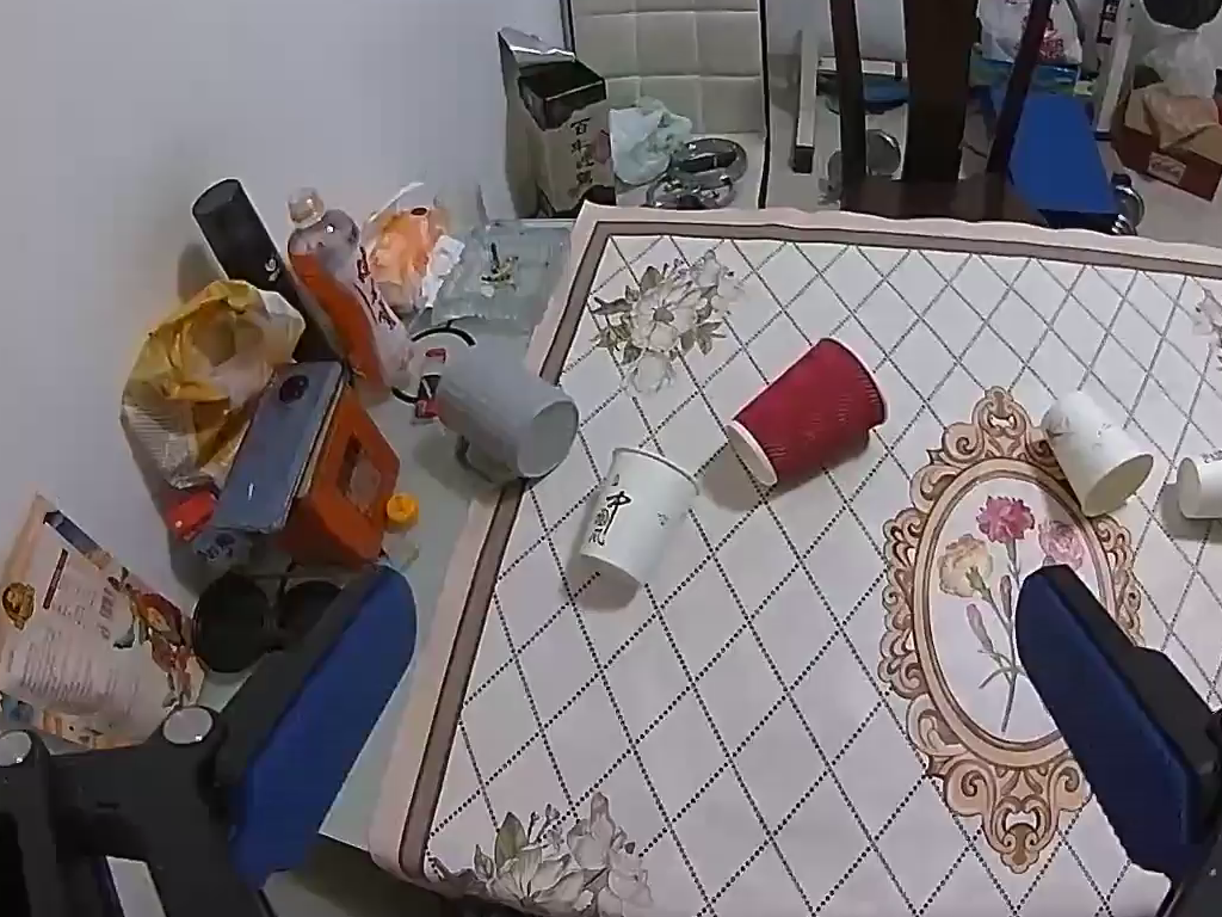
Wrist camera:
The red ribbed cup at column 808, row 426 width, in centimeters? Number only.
8.8
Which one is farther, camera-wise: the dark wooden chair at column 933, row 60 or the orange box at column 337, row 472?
dark wooden chair
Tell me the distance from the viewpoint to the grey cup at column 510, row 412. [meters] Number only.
0.573
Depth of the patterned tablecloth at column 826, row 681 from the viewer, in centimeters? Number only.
48.8
